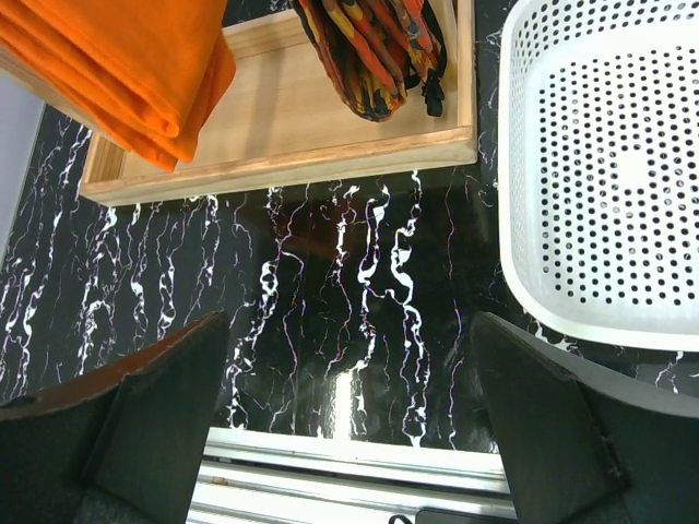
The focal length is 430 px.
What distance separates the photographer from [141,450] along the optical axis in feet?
0.294

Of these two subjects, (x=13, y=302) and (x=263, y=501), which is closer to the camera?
(x=263, y=501)

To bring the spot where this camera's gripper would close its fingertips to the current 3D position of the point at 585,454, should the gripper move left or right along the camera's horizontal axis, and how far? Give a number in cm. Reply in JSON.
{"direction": "right", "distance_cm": 4.4}

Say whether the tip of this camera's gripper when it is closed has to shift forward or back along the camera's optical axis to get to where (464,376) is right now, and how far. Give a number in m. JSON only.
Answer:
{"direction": "forward", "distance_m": 0.275}

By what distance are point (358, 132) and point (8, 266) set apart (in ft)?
2.125

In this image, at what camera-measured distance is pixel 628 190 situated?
1.349 ft

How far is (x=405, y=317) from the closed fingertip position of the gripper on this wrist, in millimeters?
319

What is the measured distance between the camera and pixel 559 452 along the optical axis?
0.087m

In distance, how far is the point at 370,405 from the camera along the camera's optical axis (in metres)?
0.450

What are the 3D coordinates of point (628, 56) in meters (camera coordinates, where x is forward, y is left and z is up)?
(0.448, -0.291, 0.223)

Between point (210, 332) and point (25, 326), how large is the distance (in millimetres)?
722

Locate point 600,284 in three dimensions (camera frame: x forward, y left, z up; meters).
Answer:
(0.398, -0.231, -0.017)

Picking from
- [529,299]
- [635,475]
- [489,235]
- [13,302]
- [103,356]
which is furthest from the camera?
[13,302]

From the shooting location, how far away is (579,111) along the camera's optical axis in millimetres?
447

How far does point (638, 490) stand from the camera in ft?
0.210

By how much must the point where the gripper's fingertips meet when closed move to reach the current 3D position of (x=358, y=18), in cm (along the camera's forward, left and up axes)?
(16.2, -0.5, 20.2)

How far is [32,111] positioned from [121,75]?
2.330 ft

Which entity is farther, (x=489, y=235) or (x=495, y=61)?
(x=495, y=61)

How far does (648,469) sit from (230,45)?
0.702 meters

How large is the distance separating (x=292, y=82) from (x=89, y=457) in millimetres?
603

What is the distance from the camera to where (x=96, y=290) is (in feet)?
2.081

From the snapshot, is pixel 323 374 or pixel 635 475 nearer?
pixel 635 475

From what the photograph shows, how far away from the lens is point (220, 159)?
606mm

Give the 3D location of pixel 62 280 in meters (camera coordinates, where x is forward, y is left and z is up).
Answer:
(0.667, 0.459, -0.021)

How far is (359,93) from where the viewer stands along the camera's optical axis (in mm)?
378

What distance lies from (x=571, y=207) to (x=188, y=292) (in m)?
0.473

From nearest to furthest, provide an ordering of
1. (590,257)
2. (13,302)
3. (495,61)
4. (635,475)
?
(635,475)
(590,257)
(495,61)
(13,302)
